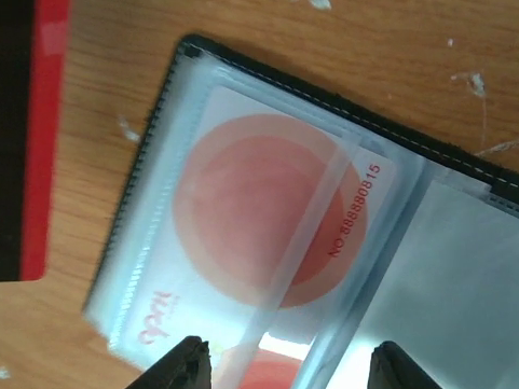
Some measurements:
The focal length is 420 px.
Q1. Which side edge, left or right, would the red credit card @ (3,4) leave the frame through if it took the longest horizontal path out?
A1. right

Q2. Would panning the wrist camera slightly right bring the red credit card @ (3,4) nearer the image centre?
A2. no

